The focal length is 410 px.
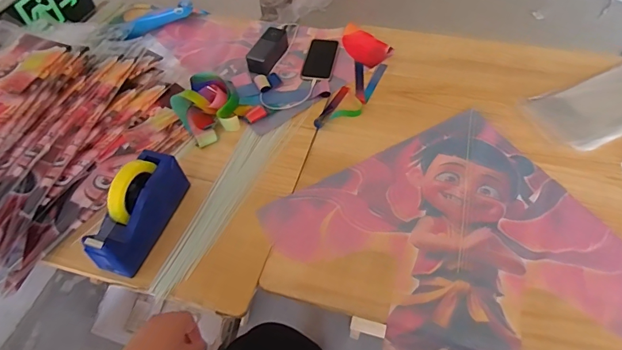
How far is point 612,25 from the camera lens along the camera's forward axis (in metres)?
1.78

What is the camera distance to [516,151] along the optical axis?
809mm

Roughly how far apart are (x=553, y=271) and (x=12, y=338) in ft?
4.33

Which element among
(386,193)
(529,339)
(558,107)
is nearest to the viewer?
(529,339)

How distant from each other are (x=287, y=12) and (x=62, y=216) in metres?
1.56

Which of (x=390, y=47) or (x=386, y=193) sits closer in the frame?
(x=386, y=193)

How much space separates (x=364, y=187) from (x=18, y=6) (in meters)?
0.93

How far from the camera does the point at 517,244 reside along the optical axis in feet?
2.28

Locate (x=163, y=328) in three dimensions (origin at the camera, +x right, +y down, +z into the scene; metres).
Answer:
(-0.190, 0.198, 0.538)

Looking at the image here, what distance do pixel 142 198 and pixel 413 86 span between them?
2.053ft

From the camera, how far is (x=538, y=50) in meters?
0.94

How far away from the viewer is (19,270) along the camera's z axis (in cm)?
69.4

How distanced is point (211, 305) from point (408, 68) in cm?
68.0

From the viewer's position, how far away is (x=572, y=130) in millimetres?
812

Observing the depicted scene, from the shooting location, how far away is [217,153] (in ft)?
2.80

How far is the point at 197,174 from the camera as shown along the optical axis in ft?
2.68

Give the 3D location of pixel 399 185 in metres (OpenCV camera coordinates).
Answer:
(0.171, 0.020, 0.777)

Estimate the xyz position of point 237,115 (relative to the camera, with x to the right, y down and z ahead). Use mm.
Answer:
(-158, -128, 886)

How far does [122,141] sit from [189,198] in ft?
0.64

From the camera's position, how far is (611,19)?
178.0 centimetres

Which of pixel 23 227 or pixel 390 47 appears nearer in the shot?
pixel 23 227

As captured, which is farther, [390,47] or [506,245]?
[390,47]

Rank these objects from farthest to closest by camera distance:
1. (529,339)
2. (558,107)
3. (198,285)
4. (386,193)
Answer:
(558,107) > (386,193) > (198,285) > (529,339)
